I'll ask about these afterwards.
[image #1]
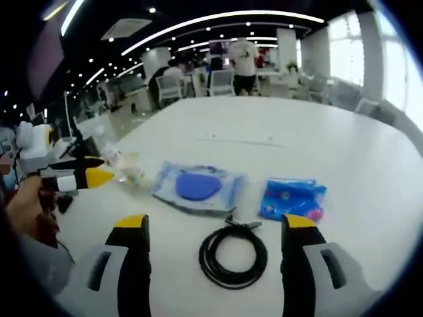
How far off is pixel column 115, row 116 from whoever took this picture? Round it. Roughly 407 cm.
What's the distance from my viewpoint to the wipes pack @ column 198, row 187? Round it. It's about 30 cm away.
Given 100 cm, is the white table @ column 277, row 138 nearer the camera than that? yes
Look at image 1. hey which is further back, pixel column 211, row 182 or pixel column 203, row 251 Pixel column 211, row 182 is the farther one.
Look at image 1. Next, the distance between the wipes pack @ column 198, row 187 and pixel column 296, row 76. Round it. Roughly 318 cm.
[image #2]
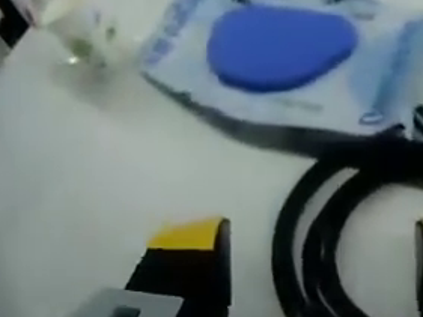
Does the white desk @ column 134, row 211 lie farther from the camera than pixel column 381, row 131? yes
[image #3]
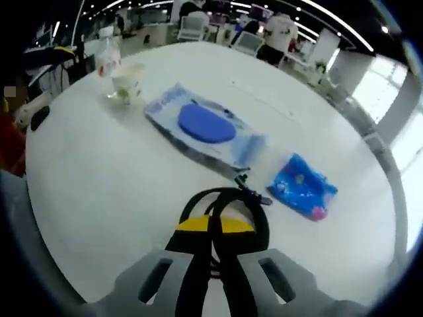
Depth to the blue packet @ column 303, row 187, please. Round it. Somewhere near 20 cm.
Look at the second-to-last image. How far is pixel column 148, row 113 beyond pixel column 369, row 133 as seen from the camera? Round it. Around 10 cm, I think.
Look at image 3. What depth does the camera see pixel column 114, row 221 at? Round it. About 12 cm from the camera.
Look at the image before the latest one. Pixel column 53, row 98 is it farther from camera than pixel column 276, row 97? yes
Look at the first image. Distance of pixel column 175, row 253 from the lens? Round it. 19 cm.
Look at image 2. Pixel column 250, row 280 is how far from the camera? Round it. Roughly 15 cm from the viewpoint.
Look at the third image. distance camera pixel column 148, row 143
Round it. Roughly 20 cm.
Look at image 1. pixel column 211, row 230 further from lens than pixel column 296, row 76 no
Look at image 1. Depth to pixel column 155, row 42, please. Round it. Its depth is about 347 cm.
